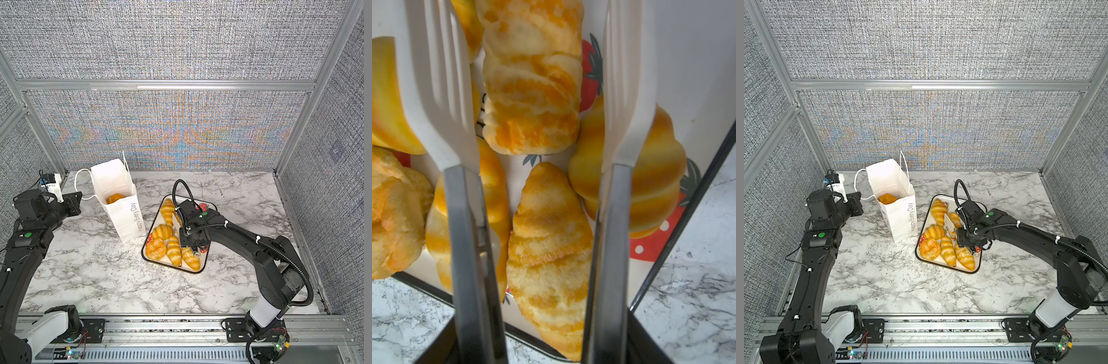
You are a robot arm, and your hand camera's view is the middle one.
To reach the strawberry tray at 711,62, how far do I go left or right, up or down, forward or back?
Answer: 111mm to the right, then 89mm up, then 88mm forward
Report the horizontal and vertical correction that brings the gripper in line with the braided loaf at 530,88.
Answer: 6mm to the left, then 78mm up
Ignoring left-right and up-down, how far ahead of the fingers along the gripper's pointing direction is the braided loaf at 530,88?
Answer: 49mm
